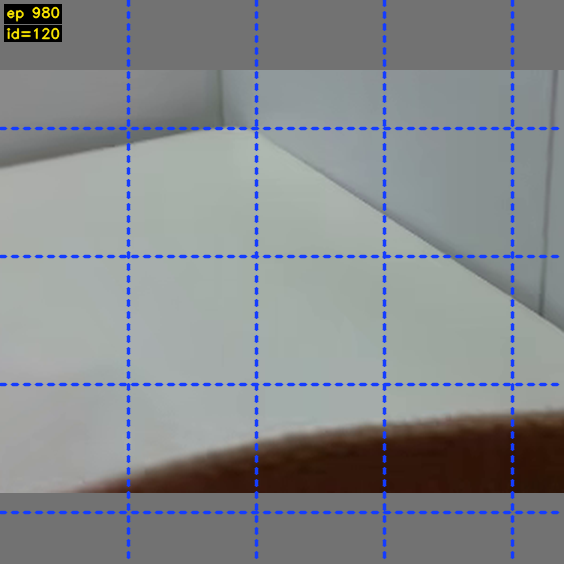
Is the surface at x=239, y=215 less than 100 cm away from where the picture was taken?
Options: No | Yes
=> Yes
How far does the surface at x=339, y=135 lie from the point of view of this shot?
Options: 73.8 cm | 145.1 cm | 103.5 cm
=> 73.8 cm
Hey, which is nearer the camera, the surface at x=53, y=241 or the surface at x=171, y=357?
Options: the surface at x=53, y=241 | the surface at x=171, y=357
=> the surface at x=171, y=357
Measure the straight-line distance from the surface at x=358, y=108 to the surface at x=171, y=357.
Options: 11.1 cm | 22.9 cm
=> 22.9 cm
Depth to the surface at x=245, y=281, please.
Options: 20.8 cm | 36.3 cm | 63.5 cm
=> 63.5 cm
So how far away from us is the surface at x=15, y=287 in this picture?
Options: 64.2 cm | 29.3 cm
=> 64.2 cm
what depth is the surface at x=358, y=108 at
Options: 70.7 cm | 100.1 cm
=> 70.7 cm
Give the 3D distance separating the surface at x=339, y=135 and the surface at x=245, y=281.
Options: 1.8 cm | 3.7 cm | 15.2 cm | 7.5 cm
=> 15.2 cm
